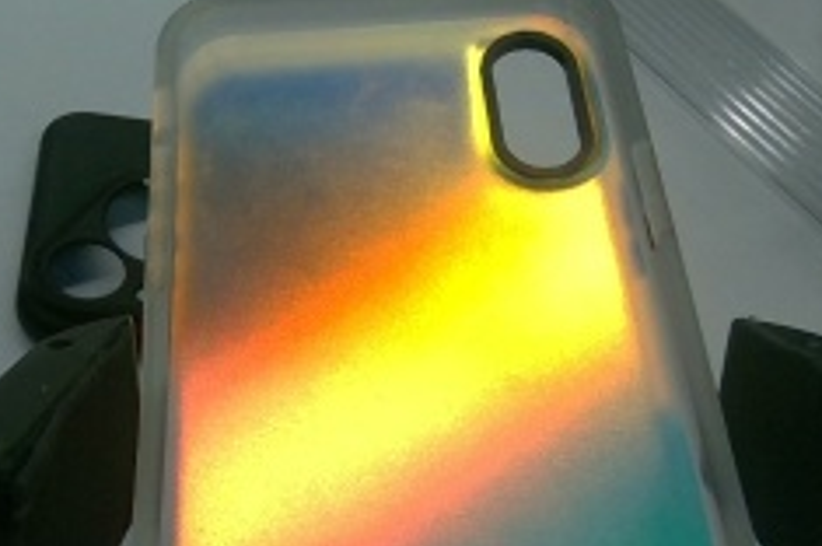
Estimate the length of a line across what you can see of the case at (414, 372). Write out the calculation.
Actual size ~ 6.6 cm
Edge pixels: (145, 372), (708, 372)
Size in the image = 708 - 145 = 563 px
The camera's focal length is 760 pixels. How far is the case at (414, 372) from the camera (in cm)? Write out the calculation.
Distance from the camera = focal length * actual size / size in the image = 760 * 6.6 / 563 = 8.9 cm
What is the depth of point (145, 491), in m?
0.084
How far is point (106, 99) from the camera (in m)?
0.234
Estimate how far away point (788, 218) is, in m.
0.293
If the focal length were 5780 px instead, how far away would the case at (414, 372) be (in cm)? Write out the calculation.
Distance from the camera = focal length * actual size / size in the image = 5780 * 6.6 / 563 = 67.8 cm
